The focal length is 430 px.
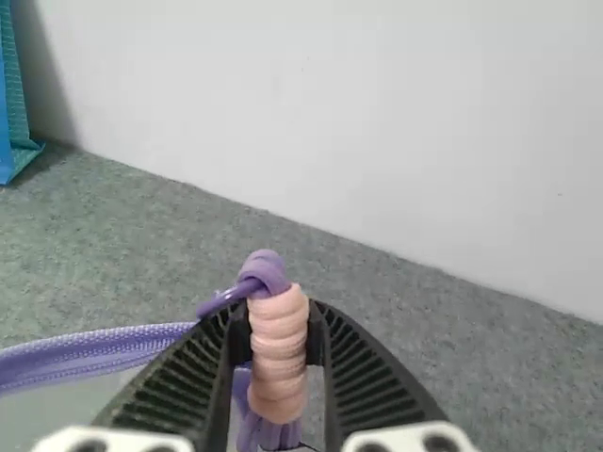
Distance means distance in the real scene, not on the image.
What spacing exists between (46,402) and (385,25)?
1.371 feet

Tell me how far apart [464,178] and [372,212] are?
11.0cm

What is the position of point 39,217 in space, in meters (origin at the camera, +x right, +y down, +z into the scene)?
(-0.303, -0.004, 0.505)

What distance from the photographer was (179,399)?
0.284 ft

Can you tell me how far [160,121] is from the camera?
533mm

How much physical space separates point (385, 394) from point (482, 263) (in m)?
0.43

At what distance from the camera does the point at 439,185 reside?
0.45m

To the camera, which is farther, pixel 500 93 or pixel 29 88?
pixel 29 88

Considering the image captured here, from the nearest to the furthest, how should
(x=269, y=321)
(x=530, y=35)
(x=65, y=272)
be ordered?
1. (x=269, y=321)
2. (x=530, y=35)
3. (x=65, y=272)

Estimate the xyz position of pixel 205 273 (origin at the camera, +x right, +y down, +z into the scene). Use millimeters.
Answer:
(-96, 55, 451)

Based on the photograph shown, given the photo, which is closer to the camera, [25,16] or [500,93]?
[500,93]

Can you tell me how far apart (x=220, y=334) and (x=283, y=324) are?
17mm

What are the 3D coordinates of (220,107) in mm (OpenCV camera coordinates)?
(-87, -131, 492)

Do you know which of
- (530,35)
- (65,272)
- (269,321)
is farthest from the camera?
(65,272)

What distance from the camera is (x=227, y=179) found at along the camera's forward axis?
1.800 feet

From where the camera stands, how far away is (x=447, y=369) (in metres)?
0.38

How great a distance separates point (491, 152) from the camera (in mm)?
405

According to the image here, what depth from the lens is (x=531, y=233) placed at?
0.44 metres

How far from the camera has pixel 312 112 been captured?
0.45 meters

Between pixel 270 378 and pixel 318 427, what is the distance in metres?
0.25

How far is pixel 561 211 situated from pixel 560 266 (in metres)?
0.07

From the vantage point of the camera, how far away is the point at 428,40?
1.183ft
